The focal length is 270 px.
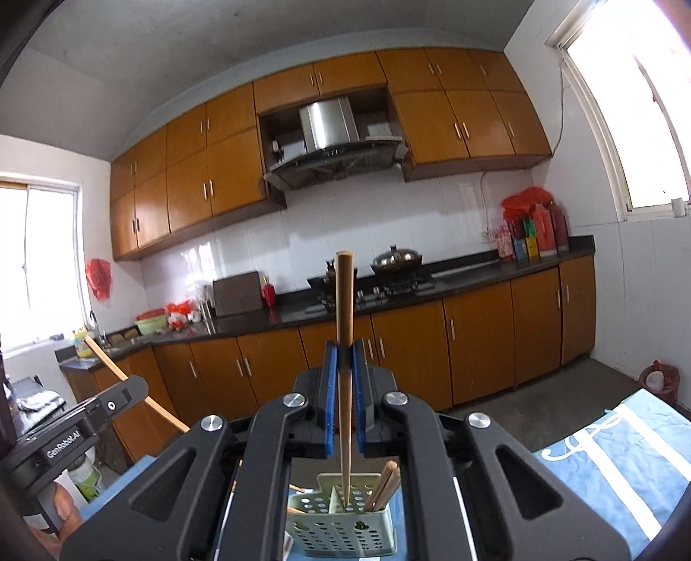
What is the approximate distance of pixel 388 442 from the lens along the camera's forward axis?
0.217ft

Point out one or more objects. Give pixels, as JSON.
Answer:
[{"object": "steel range hood", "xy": [333, 143]}, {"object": "pale green perforated utensil basket", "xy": [341, 531]}]

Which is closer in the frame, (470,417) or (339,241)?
(470,417)

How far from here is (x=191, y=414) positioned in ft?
4.996

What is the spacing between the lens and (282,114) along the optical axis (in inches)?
61.62

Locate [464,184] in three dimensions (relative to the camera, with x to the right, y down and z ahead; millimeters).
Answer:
(898, -721, 1782)

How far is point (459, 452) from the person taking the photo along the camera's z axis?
62mm

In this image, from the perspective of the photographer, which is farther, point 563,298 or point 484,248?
point 484,248

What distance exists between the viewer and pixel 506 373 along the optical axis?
1309mm

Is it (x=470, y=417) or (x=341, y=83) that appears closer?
(x=470, y=417)

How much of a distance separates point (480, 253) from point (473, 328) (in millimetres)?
749

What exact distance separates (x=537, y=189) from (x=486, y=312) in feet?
3.795

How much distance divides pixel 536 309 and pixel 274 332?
1.499 m

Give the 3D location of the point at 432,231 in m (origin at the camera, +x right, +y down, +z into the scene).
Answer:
(0.635, -0.353, 1.835)

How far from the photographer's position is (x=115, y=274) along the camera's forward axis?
1.737m

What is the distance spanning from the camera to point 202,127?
154.0 centimetres

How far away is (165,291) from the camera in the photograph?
2.097m

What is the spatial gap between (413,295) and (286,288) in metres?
0.999
